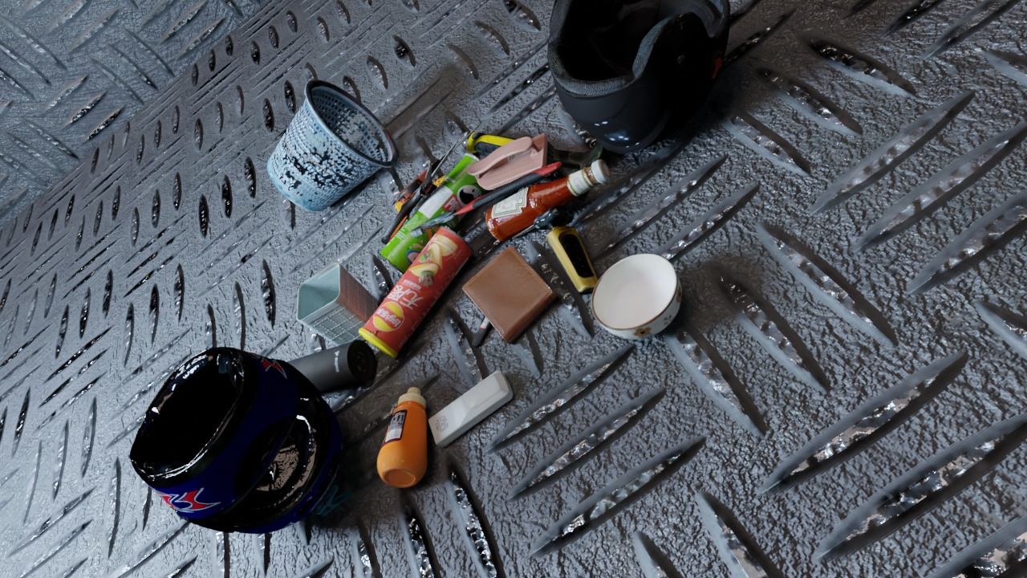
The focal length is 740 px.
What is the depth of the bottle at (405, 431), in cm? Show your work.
Edges: (410, 386), (409, 487)
Physical size across the view ≈ 13.9 cm
Size in the image = √((410 - 409)² + (487 - 386)²) = 101 px
Depth = focal length × physical size / size in the image = 740 × 13.9 / 101 = 101.8 cm
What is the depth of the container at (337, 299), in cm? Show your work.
Edges: (301, 283), (364, 324)
Physical size across the view ≈ 12.3 cm
Size in the image = √((364 - 301)² + (324 - 283)²) = 75 px
Depth = focal length × physical size / size in the image = 740 × 12.3 / 75 = 121.4 cm
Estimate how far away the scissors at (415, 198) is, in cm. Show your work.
Edges: (455, 143), (384, 243)
Physical size across the view ≈ 20.8 cm
Size in the image = √((455 - 384)² + (243 - 143)²) = 123 px
Depth = focal length × physical size / size in the image = 740 × 20.8 / 123 = 125.1 cm
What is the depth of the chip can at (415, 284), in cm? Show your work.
Edges: (460, 237), (375, 347)
Physical size across the view ≈ 22.0 cm
Size in the image = √((460 - 375)² + (347 - 237)²) = 139 px
Depth = focal length × physical size / size in the image = 740 × 22.0 / 139 = 117.1 cm
